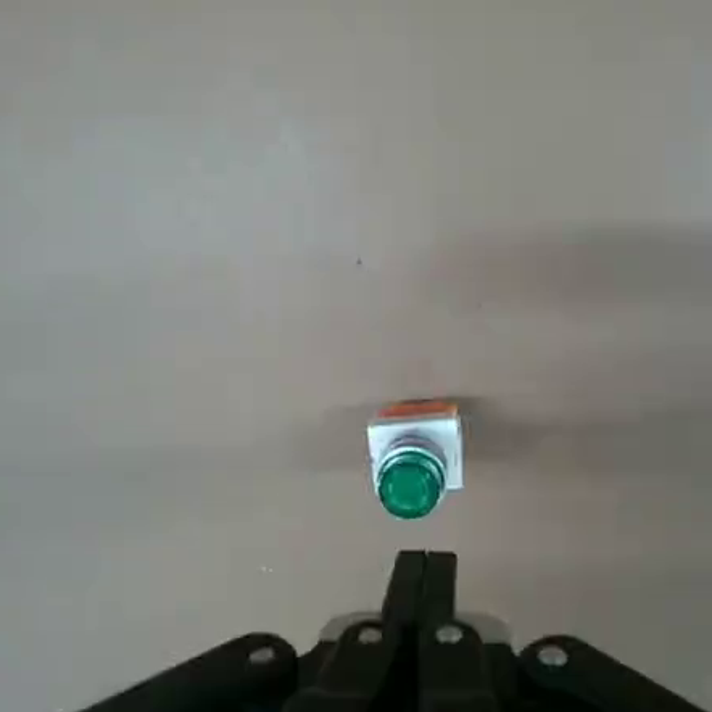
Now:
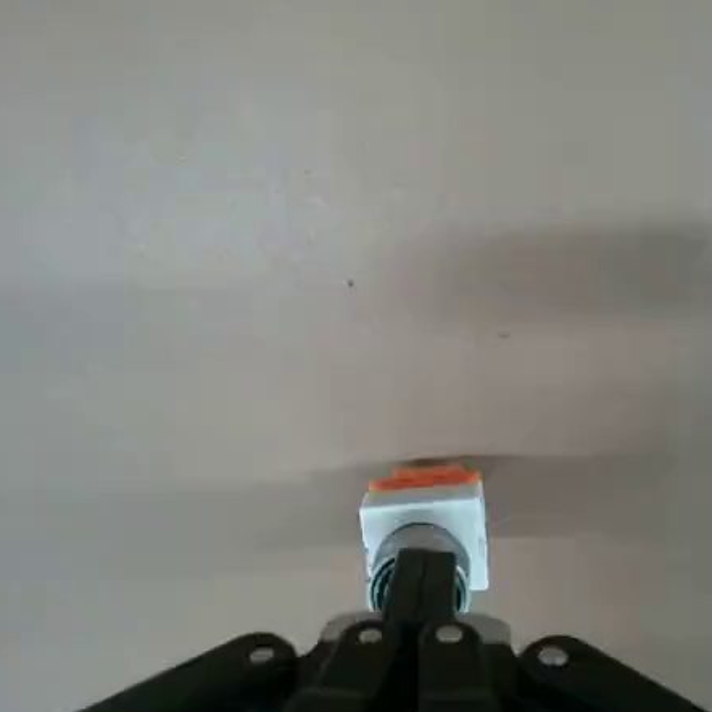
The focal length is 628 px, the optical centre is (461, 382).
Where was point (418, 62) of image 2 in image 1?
[410, 93]
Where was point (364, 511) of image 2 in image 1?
[372, 429]
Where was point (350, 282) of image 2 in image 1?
[358, 263]
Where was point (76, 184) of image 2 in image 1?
[149, 185]
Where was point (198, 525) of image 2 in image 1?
[240, 451]
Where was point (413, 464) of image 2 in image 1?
[408, 402]
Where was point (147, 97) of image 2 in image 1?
[204, 119]
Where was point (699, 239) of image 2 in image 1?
[625, 228]
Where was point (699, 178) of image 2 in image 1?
[624, 181]
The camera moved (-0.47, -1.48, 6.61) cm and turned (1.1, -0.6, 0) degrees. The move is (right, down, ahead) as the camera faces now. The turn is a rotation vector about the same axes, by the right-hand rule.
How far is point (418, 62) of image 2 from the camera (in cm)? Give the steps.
Match in image 1: (410, 93)
Lens distortion: small
Corrected for the turn = (410, 93) rotated by (-1.1, 0.6, 0) degrees = (417, 108)
Shift in y = 108 - 62 = 46 px
Pixels from centre = 108 - 382 = -274 px
Depth = (focal length * move down - pixels from centre * move ahead) / shift = (628 * (-1.48) - (-274) * 6.61) / 46 = (-929.44 - (-1811.14)) / 46 = 881.7 / 46 = 19.2 cm
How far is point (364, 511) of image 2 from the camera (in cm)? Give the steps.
Match in image 1: (372, 429)
Lens distortion: small
Corrected for the turn = (372, 429) rotated by (-1.1, 0.6, 0) degrees = (379, 441)
Shift in y = 441 - 511 = -70 px
Pixels from centre = 441 - 382 = 59 px
Depth = (focal length * move down - pixels from centre * move ahead) / shift = (628 * (-1.48) - 59 * 6.61) / (-70) = (-929.44 - 389.99) / (-70) = -1319.43 / (-70) = 18.8 cm
